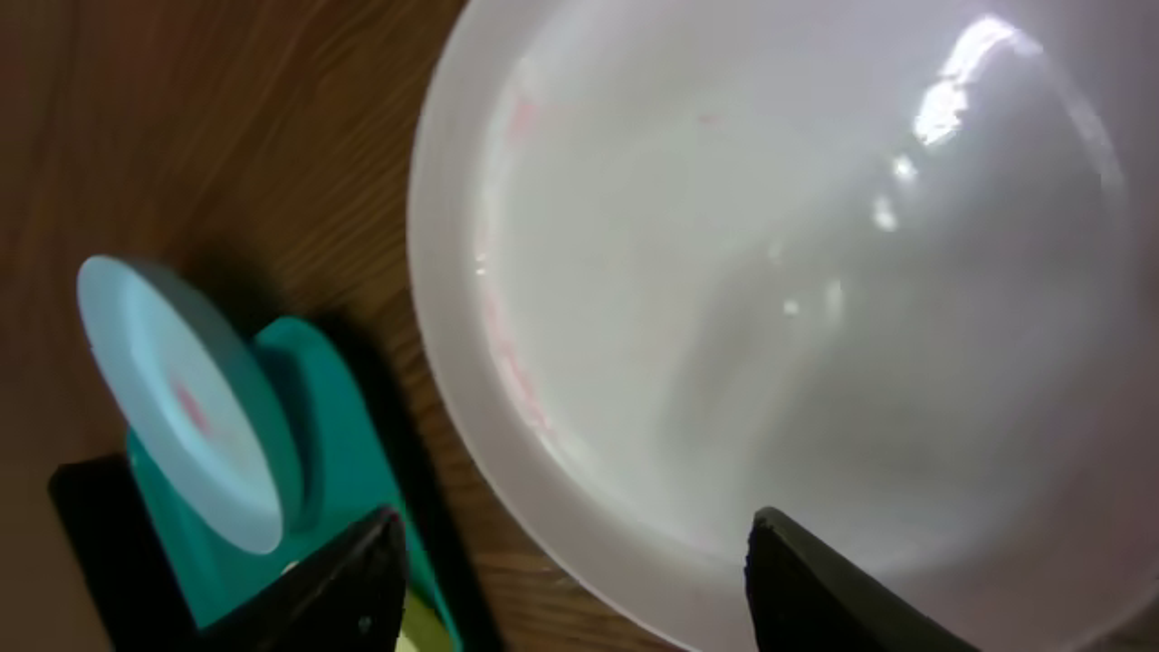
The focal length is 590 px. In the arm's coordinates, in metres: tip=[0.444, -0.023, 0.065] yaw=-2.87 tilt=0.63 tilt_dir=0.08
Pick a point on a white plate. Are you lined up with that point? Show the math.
White plate: pixel (779, 272)
Where the gripper would land, going straight down: (740, 388)
Error right in the image ≈ 0.007 m
Error up in the image ≈ 0.031 m
Image right, in the arm's axes = (cos(yaw), sin(yaw)) = (cos(-2.87), sin(-2.87)) = (-0.963, -0.268)
Image up, in the arm's axes = (-sin(yaw), cos(yaw)) = (0.268, -0.963)
Move = error right · image right + error up · image up = 0.007 · (-0.963, -0.268) + 0.031 · (0.268, -0.963) = (0.002, -0.032) m
Goal = tip + move = (0.444, -0.023) + (0.002, -0.032) = (0.446, -0.055) m
Distance to move = √(0.002² + (-0.032)²) = 0.032 m
Lined up (within 0.02 m)? 0.032 ≥ 0.02, so no
